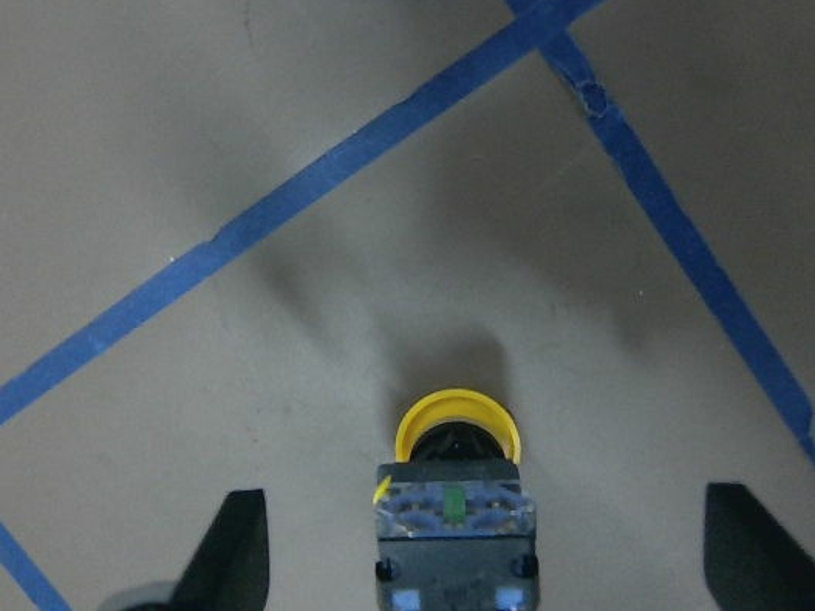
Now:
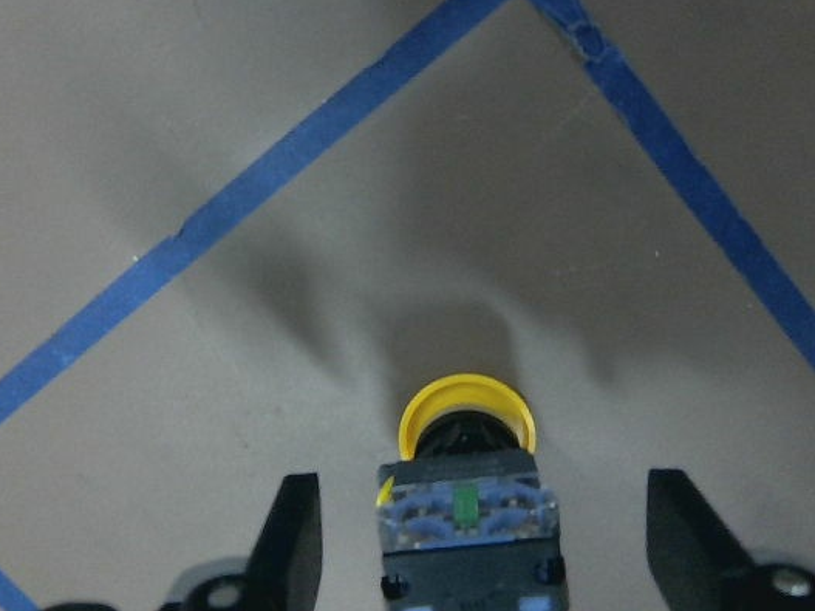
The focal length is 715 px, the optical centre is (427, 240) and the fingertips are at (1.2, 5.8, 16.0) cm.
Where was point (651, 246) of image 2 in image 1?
[636, 286]
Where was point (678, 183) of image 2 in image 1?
[664, 231]
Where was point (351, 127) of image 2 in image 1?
[377, 156]
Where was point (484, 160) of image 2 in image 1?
[493, 201]
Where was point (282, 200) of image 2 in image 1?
[309, 217]
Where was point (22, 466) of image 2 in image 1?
[47, 444]
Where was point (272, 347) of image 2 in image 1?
[288, 351]
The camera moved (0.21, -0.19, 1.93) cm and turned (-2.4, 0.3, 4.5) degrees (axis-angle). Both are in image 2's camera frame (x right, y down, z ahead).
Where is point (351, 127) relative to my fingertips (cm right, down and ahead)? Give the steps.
Same point in image 1: (377, 156)
Lens distortion: small
Corrected for the turn = (377, 156) rotated by (2.4, -0.3, -4.5) degrees = (365, 130)
Shift in x = 365 - 351 = 14 px
Pixels from centre = 365 - 427 = -62 px
Depth = (focal length * move right - pixels from centre * move ahead) / shift = (715 * 0.21 - (-62) * 1.93) / 14 = (150.15 - (-119.66)) / 14 = 269.81 / 14 = 19.3 cm
Right of the camera = (x - centre x) * depth / focal length = (351 - 427) * 19.3 / 715 = -2.1 cm
Down from the camera = (y - centre y) * depth / focal length = (127 - 240) * 19.3 / 715 = -3.1 cm
From the fingertips = (right, down, depth) - fingertips = (-2.1, -3.1, 19.3) - (1.2, 5.8, 16.0) = (-3.3, -8.9, 3.3) cm
Between the fingers? no
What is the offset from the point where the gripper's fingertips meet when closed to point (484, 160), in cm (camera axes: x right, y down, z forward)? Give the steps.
Same point in image 1: (493, 201)
Lens distortion: small
Corrected for the turn = (493, 201) rotated by (2.4, -0.3, -4.5) degrees = (485, 166)
Shift in y = 166 - 160 = 6 px, too small to triangulate
Depth ~ 18.6 cm
Right of the camera = (x - centre x) * depth / focal length = (484 - 427) * 18.6 / 715 = 1.5 cm
Down from the camera = (y - centre y) * depth / focal length = (160 - 240) * 18.6 / 715 = -2.1 cm
From the fingertips = (right, down, depth) - fingertips = (1.5, -2.1, 18.6) - (1.2, 5.8, 16.0) = (0.3, -7.9, 2.6) cm
Between the fingers? no
